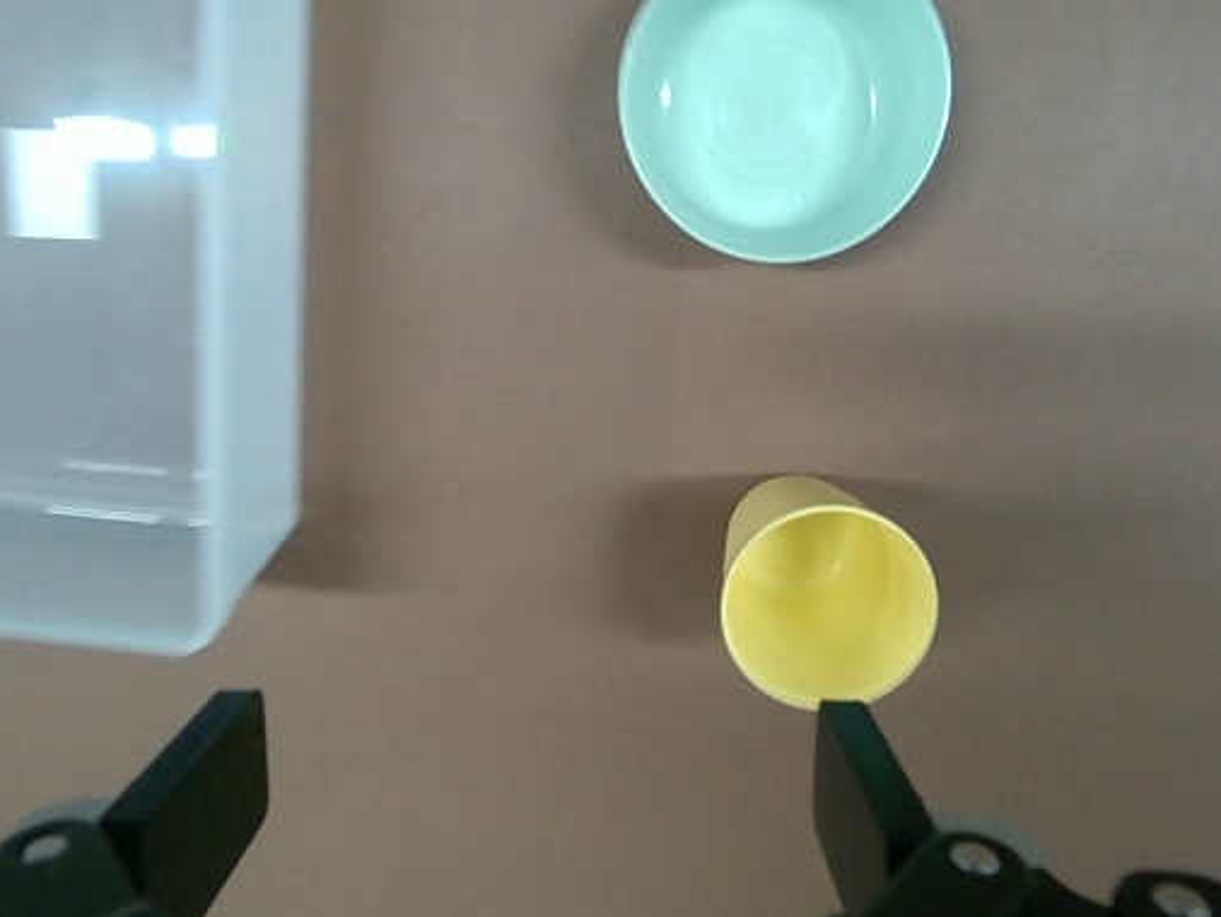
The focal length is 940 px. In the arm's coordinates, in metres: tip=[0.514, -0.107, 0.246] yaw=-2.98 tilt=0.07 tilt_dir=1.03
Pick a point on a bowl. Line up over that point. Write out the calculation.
Bowl: pixel (783, 61)
Spot straight below the gripper: (602, 459)
Offset right in the image ~ 0.076 m
Offset up in the image ~ 0.164 m
Image right, in the arm's axes = (cos(yaw), sin(yaw)) = (cos(-2.98), sin(-2.98)) = (-0.987, -0.161)
Image up, in the arm's axes = (-sin(yaw), cos(yaw)) = (0.161, -0.987)
Move = offset right * image right + offset up * image up = 0.076 * (-0.987, -0.161) + 0.164 * (0.161, -0.987) = (-0.049, -0.174) m
New position = tip + move = (0.514, -0.107) + (-0.049, -0.174) = (0.465, -0.281) m
Distance to move = sqrt((-0.049)**2 + (-0.174)**2) = 0.181 m
Lined up before moving (within 0.02 m)? 0.181 >= 0.02, so no
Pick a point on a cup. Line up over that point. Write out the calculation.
Cup: pixel (826, 580)
Spot straight below the gripper: (602, 459)
Offset right in the image ~ 0.097 m
Offset up in the image ~ -0.053 m
Image right, in the arm's axes = (cos(yaw), sin(yaw)) = (cos(-2.98), sin(-2.98)) = (-0.987, -0.161)
Image up, in the arm's axes = (-sin(yaw), cos(yaw)) = (0.161, -0.987)
Move = offset right * image right + offset up * image up = 0.097 * (-0.987, -0.161) + (-0.053) * (0.161, -0.987) = (-0.104, 0.037) m
New position = tip + move = (0.514, -0.107) + (-0.104, 0.037) = (0.410, -0.070) m
Distance to move = sqrt((-0.104)**2 + 0.037**2) = 0.110 m
Lined up before moving (within 0.02 m)? 0.110 >= 0.02, so no
